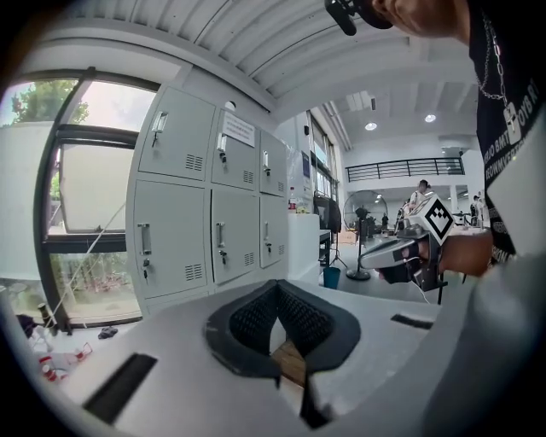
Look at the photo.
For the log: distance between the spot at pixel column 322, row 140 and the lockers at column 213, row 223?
5.23 m
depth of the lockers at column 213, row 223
0.53 m
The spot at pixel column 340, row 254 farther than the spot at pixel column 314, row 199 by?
0.48 m
